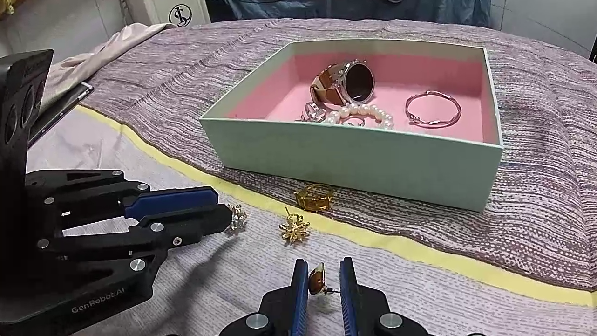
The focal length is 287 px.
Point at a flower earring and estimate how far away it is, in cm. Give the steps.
Location: (295, 228)
Edge pixels: (285, 243), (303, 217)
Size in the image = √((303 − 285)² + (243 − 217)²) = 32 px
Physical size ≈ 1.9 cm
Distance from the camera = focal length × physical size / size in the image = 287 × 1.9 / 32 = 17.0 cm
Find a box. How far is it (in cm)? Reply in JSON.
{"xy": [354, 159], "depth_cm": 16.3}
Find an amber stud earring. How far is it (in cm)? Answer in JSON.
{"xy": [318, 280], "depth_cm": 12.7}
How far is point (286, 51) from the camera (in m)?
0.271
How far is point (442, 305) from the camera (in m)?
0.122
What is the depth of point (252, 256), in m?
0.162
